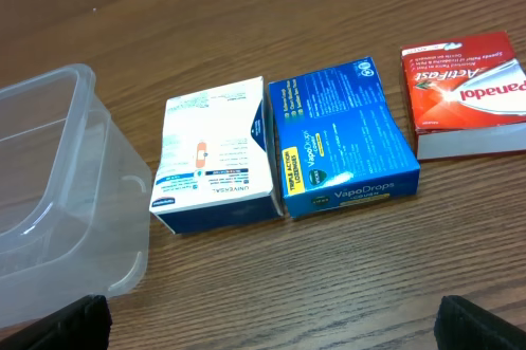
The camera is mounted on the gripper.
Ignoring sideways offset, the container located at (74, 162) is ahead of the fingertips along the gripper's pointing direction by 8.9 cm.
Your fingertips get to the red caplet box located at (476, 110) if you move the hand 12.5 cm to the right, 2.9 cm up and 13.6 cm forward.
In the wrist camera image, the vertical offset of the container located at (74, 162) from the gripper's pointing line is 1.2 cm up.
The forward offset of the blue box located at (349, 164) from the gripper's fingertips along the approach axis is 12.3 cm.
